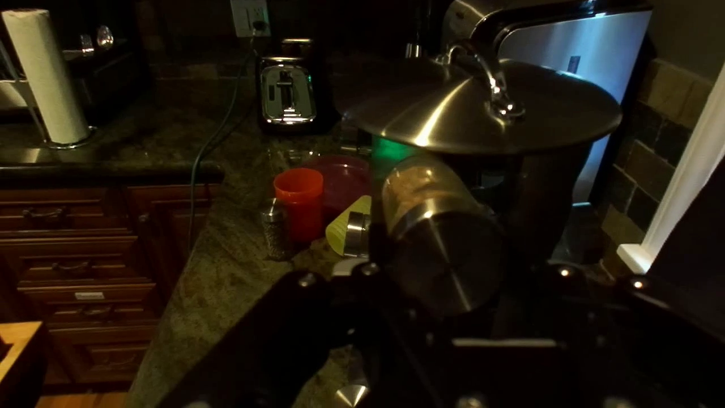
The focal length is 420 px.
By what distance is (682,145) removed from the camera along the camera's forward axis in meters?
0.47

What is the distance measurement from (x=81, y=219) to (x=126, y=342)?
46.2 cm

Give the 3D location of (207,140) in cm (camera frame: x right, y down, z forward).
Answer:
(-38.9, -15.7, 101.4)

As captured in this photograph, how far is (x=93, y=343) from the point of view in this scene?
1.26 metres

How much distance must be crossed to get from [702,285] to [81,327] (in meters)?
1.44

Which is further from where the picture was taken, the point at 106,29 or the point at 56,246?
the point at 106,29

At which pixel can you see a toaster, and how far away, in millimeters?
(287,93), 983 millimeters

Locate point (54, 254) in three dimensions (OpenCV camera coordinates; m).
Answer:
(-0.795, 0.126, 1.060)

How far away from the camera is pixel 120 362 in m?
1.31

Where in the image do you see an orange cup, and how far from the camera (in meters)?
[301,209], 0.632 meters

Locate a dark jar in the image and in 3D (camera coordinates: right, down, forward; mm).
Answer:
(274, 232), at (-135, 40, 615)

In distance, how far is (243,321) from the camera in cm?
10.0

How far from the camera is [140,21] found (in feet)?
4.39

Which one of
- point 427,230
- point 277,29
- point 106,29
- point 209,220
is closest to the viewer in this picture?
point 427,230

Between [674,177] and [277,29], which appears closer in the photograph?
[674,177]

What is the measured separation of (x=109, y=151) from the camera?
3.199 ft

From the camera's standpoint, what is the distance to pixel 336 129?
1073 mm

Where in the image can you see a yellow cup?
[339, 228]

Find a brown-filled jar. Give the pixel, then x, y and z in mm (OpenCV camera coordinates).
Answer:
(425, 193), at (22, -4, 154)

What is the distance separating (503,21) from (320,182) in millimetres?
336

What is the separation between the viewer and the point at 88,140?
1020 mm

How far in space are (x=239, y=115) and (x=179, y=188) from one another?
285mm
